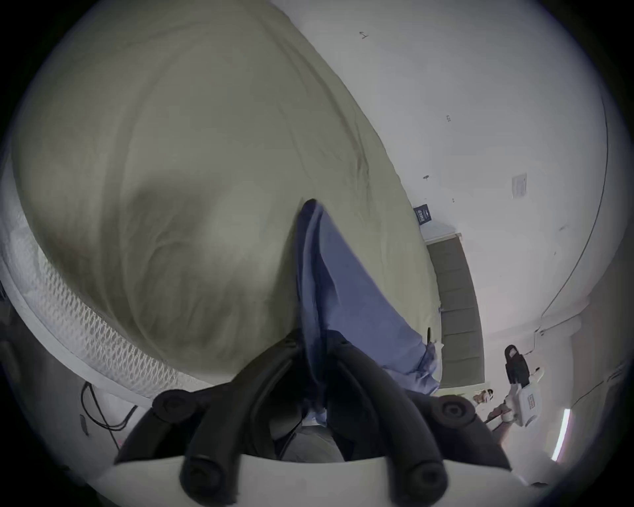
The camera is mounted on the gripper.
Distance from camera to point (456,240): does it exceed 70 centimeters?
Yes
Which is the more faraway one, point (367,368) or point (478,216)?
point (478,216)
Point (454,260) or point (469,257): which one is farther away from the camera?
point (469,257)
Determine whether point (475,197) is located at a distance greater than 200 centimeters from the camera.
No
